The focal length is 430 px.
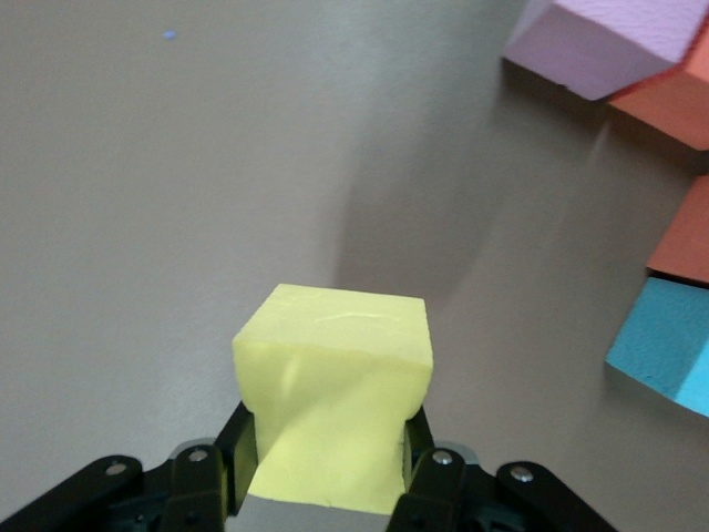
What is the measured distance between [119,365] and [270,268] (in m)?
0.116

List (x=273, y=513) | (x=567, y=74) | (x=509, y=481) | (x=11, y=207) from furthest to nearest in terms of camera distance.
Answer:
1. (x=273, y=513)
2. (x=11, y=207)
3. (x=567, y=74)
4. (x=509, y=481)

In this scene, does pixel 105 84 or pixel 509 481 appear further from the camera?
pixel 105 84

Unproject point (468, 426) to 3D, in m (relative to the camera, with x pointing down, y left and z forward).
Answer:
(0.100, -0.071, 0.275)

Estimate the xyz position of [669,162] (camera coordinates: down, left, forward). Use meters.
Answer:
(-0.063, -0.182, 0.249)

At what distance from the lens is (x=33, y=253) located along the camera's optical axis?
257mm

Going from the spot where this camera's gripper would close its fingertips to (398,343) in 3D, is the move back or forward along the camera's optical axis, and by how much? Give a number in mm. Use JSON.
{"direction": "back", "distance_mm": 26}

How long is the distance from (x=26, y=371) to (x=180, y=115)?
0.189 m

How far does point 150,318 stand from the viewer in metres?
0.264

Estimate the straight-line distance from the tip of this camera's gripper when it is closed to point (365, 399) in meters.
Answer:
0.040

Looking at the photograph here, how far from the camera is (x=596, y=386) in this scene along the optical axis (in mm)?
270

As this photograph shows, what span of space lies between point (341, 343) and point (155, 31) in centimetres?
21.6

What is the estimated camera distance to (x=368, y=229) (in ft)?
0.836

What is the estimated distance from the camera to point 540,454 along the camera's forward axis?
278mm

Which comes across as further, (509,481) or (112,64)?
(112,64)

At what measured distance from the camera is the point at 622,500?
0.927ft

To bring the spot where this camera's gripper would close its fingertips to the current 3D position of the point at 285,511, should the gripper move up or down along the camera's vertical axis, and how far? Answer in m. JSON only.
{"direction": "down", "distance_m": 0.098}

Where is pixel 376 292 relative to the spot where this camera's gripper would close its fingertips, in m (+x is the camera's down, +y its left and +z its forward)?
(-0.049, -0.021, 0.097)

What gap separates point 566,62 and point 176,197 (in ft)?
0.738

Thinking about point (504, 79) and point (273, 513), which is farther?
point (273, 513)

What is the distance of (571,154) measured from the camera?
0.248 metres

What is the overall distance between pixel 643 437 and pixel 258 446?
0.855 feet

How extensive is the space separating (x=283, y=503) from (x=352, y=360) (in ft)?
0.674

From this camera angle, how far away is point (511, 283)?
260 mm

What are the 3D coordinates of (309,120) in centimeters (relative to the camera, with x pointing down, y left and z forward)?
(-8.6, 2.8, 24.5)

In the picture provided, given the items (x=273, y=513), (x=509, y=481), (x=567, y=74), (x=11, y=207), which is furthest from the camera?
(x=273, y=513)

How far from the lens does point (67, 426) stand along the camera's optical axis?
0.901ft
